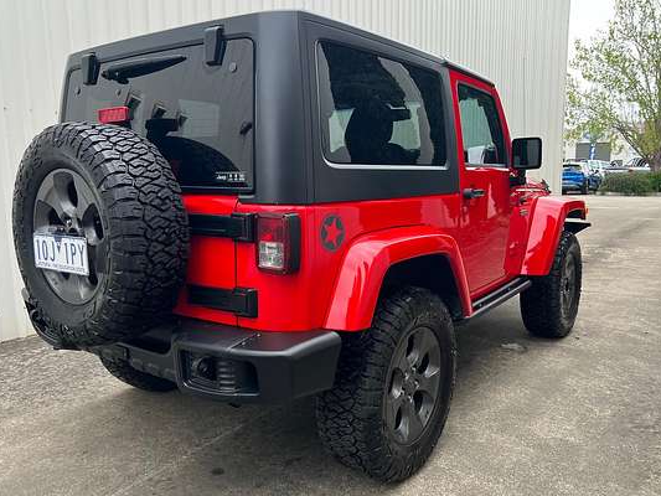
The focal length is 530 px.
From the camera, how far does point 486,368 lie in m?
3.77

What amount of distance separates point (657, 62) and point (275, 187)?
2679 cm

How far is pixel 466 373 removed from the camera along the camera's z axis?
12.1 ft

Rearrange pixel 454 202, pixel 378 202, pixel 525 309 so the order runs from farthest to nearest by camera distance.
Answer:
pixel 525 309 > pixel 454 202 > pixel 378 202

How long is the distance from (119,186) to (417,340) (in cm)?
145

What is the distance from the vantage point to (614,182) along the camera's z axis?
79.5 ft

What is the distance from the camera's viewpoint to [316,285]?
6.66 ft

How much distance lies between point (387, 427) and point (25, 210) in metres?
1.78

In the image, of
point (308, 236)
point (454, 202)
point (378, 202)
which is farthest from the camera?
point (454, 202)

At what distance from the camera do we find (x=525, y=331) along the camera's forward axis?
465 centimetres

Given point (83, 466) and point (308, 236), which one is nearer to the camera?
point (308, 236)

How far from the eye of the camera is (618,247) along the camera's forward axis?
9424 millimetres

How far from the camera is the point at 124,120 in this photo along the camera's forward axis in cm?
231

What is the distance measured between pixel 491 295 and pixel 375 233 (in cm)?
146

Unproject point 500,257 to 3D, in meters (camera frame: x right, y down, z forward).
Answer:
(1.16, 0.06, 3.64)

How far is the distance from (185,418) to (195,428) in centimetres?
14

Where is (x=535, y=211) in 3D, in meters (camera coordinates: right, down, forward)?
(1.54, -0.28, 4.02)

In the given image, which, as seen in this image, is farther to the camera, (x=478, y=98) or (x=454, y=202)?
(x=478, y=98)

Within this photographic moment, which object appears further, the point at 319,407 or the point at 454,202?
the point at 454,202

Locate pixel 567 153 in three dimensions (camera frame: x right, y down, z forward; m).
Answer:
(22.23, -8.90, 50.15)

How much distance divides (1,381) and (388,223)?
116 inches

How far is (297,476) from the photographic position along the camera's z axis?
2.46 m

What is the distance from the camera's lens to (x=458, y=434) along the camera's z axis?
9.31 feet
